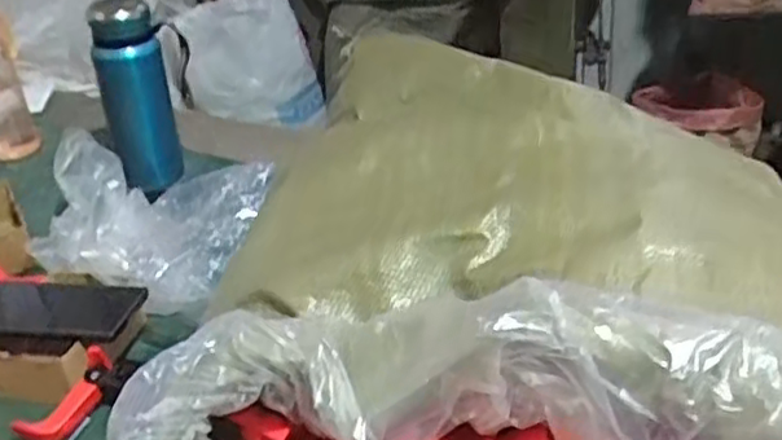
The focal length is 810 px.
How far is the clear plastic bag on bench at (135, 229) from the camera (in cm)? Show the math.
Opposite edges: (53, 160), (256, 216)
Real size ≈ 19.4 cm
Apparent size = √((256 − 53)² + (216 − 160)²) = 211 px
Depth = focal length × real size / apparent size = 810 × 19.4 / 211 = 74.5 cm
